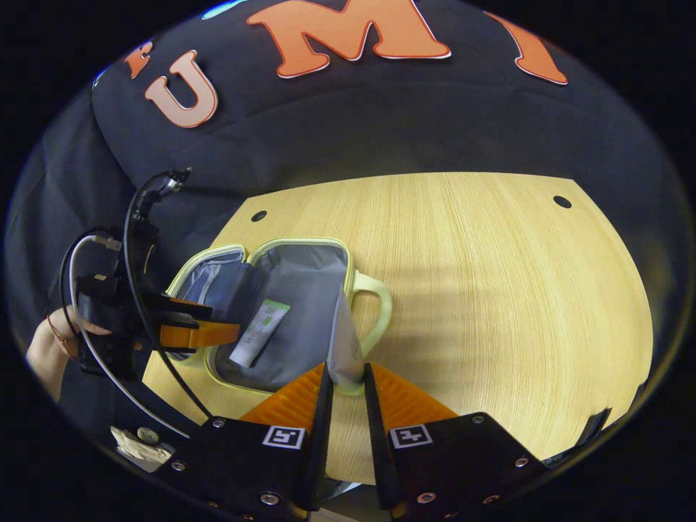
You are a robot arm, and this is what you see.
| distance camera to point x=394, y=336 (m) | 0.333 |
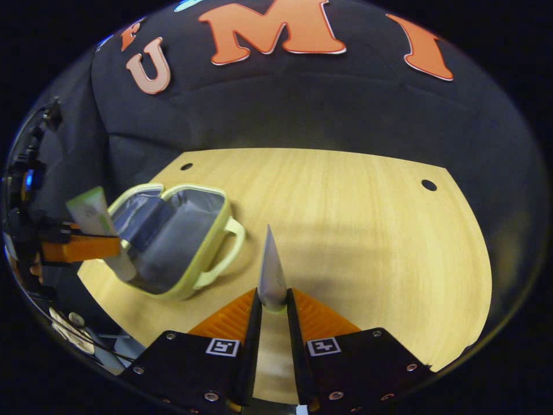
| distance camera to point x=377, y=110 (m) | 0.428 |
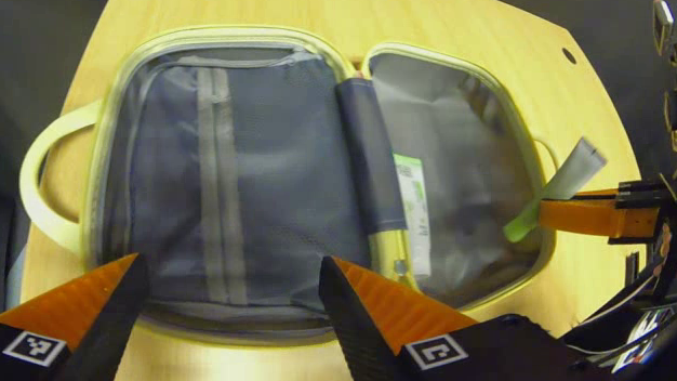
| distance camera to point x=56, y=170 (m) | 0.221 |
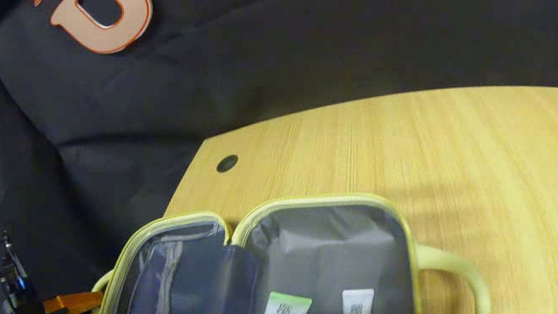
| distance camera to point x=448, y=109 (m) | 0.472 |
